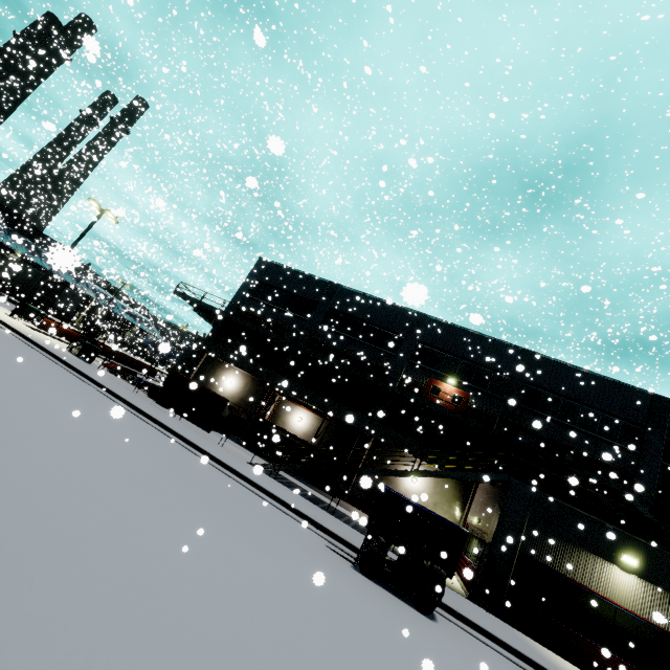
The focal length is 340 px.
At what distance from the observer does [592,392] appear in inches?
885

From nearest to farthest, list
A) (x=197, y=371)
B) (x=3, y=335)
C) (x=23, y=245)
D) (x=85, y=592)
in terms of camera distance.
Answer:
(x=85, y=592) < (x=3, y=335) < (x=197, y=371) < (x=23, y=245)

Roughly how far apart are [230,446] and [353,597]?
13.5 m

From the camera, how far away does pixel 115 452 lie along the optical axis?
902 centimetres

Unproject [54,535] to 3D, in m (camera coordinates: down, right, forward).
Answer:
(2.77, -3.87, 4.63)

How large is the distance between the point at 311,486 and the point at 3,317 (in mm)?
21986

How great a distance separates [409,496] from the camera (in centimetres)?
2198

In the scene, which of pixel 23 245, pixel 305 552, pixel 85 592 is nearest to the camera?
pixel 85 592

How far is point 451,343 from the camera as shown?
2564 centimetres

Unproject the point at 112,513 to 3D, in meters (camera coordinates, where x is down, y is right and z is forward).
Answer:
(3.18, -3.96, 5.96)

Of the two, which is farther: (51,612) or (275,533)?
(275,533)

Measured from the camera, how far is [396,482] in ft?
73.8

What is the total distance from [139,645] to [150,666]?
276mm

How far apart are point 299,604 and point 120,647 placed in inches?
146

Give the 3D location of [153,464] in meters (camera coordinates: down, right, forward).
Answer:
(3.75, -5.27, 9.73)

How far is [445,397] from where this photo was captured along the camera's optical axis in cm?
2406

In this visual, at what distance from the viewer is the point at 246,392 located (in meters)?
27.2

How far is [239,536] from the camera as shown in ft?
26.0

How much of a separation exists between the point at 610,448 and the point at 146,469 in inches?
1008

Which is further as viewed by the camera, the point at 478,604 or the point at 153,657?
the point at 478,604

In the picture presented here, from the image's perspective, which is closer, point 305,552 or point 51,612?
point 51,612

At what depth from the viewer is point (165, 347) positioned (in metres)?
5.18

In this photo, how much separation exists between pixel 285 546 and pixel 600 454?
21.7m
